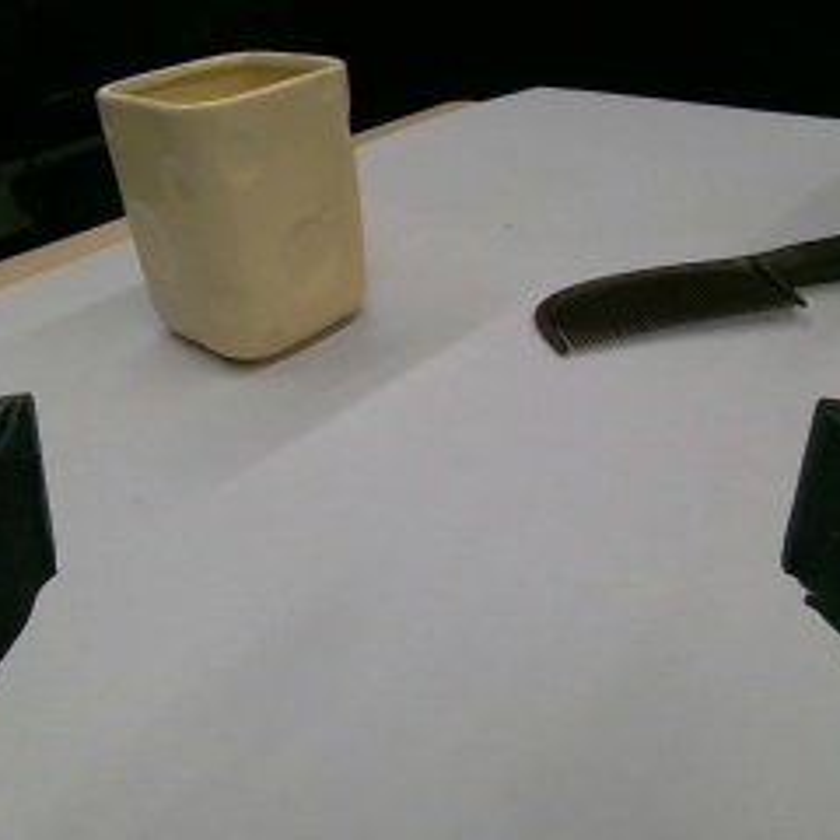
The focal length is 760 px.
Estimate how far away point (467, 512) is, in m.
0.247
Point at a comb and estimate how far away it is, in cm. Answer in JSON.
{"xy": [614, 306], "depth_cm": 34.5}
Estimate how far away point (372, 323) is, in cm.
35.7
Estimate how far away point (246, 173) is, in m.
0.285
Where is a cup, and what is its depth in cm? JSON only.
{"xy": [222, 124], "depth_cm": 27.4}
